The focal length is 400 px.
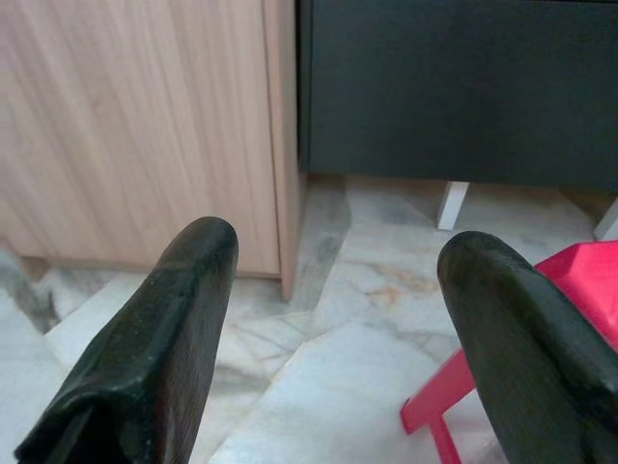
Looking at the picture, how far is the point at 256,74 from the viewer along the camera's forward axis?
50.4cm

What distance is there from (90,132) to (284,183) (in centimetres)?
30.1

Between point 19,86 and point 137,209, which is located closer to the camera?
point 19,86

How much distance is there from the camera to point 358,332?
0.806 meters

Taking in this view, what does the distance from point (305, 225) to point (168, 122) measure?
53.3cm

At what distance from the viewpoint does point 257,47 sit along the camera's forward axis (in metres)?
0.480

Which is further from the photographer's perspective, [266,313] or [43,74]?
[266,313]

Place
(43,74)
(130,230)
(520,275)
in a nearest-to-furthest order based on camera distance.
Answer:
1. (520,275)
2. (43,74)
3. (130,230)

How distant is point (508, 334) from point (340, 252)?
2.939 feet

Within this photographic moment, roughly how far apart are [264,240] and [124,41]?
1.239 feet

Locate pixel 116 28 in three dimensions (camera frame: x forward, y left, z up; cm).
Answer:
(47.6, 23.8, 24.5)

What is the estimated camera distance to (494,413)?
8.1 centimetres

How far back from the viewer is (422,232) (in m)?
1.027

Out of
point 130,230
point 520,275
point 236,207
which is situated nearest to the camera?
point 520,275

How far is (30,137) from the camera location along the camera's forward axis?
60.2 centimetres

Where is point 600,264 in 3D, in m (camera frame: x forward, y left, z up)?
(0.338, -0.253, -0.031)

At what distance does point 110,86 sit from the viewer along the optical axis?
53.1 cm

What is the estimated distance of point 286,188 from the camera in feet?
2.117

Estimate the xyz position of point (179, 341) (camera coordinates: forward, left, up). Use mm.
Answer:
(61, 21, -18)

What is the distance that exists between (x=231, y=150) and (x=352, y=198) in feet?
1.931

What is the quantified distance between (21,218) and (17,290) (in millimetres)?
230

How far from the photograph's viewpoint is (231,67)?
1.637 feet

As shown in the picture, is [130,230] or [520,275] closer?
[520,275]
